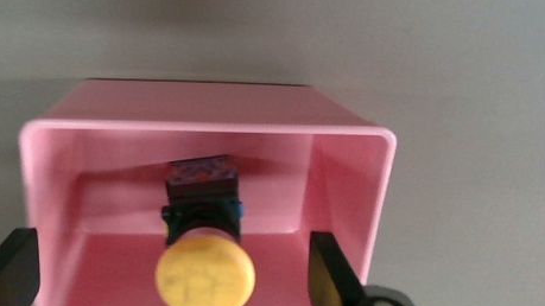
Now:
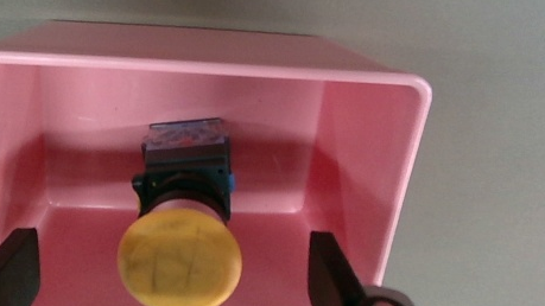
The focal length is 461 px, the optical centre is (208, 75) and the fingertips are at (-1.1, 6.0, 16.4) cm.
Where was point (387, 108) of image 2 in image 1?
[362, 152]
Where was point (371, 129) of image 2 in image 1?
[351, 167]
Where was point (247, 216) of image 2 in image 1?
[254, 236]
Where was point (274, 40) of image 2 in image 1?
[272, 95]
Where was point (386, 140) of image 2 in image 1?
[363, 176]
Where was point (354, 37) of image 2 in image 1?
[337, 86]
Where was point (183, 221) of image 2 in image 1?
[207, 245]
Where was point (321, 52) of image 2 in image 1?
[309, 106]
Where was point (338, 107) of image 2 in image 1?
[325, 148]
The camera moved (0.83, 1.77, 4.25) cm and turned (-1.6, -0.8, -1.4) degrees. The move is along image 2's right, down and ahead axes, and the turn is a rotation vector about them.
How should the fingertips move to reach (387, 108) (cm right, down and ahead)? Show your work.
In image 1: (362, 152)
Lens distortion: small
Without the rotation = (362, 152) rotated by (1.6, 0.8, 1.4) degrees = (367, 143)
Parallax in y = 143 − 108 = 35 px
Pixels from centre = 143 − 75 = 68 px
Depth = (focal length × move down − pixels from centre × move ahead) / parallax = (461 × 1.77 − 68 × 4.25) / 35 = (815.97 − 289) / 35 = 526.97 / 35 = 15.1 cm
Right of the camera = (x − centre x) × depth / focal length = (387 − 208) × 15.1 / 461 = 5.9 cm
Down from the camera = (y − centre y) × depth / focal length = (108 − 75) × 15.1 / 461 = 1.1 cm
Offset = (right, down, depth) − fingertips = (5.9, 1.1, 15.1) − (-1.1, 6.0, 16.4) = (7.0, -4.9, -1.3) cm
Is that point where the fingertips would close? no
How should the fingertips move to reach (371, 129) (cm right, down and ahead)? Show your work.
In image 1: (351, 167)
Lens distortion: small
Without the rotation = (351, 167) rotated by (1.6, 0.8, 1.4) degrees = (355, 158)
Parallax in y = 158 − 129 = 29 px
Pixels from centre = 158 − 75 = 83 px
Depth = (focal length × move down − pixels from centre × move ahead) / parallax = (461 × 1.77 − 83 × 4.25) / 29 = (815.97 − 352.75) / 29 = 463.22 / 29 = 16.0 cm
Right of the camera = (x − centre x) × depth / focal length = (371 − 208) × 16.0 / 461 = 5.7 cm
Down from the camera = (y − centre y) × depth / focal length = (129 − 75) × 16.0 / 461 = 1.9 cm
Offset = (right, down, depth) − fingertips = (5.7, 1.9, 16.0) − (-1.1, 6.0, 16.4) = (6.8, -4.1, -0.4) cm
Is that point where the fingertips would close? no
